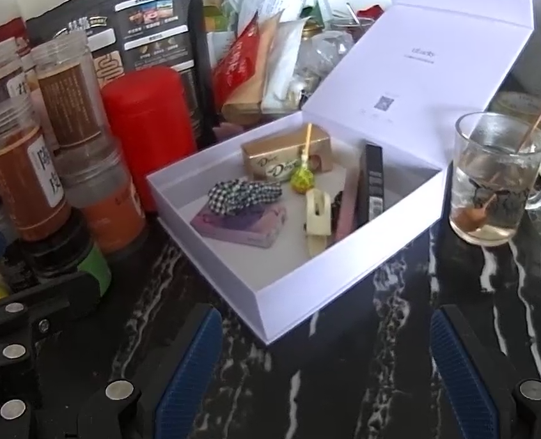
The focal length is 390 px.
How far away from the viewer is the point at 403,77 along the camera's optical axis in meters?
0.423

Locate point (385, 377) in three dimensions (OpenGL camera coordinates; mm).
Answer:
(79, -115, -258)

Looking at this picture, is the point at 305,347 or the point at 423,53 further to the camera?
the point at 423,53

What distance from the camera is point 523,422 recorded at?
2.54 inches

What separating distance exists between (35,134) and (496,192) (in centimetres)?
39.4

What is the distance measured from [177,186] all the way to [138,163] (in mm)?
53

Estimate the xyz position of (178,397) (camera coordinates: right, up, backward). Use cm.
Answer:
(-2.3, -4.3, -8.7)

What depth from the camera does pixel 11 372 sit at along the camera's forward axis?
0.278ft

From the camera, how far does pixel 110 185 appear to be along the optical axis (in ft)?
1.190

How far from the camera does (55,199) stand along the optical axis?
31.3 cm

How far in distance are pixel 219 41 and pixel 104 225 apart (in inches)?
17.49

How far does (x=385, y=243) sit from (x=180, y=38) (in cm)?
36.6

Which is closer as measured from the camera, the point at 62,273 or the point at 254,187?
the point at 62,273

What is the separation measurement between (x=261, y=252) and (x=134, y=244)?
5.56 inches

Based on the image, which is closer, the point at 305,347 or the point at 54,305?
the point at 54,305

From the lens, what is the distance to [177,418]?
0.084m

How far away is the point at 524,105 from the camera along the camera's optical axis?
480mm

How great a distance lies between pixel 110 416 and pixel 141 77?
408 mm

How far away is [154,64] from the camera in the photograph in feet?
1.553

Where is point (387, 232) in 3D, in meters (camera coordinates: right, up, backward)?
(0.101, -0.012, -0.329)

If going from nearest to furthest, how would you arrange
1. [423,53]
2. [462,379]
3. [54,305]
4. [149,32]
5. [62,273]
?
[462,379] → [54,305] → [62,273] → [423,53] → [149,32]

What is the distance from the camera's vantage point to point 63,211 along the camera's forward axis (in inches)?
12.83

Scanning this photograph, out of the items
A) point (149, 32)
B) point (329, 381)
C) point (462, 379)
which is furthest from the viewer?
point (149, 32)
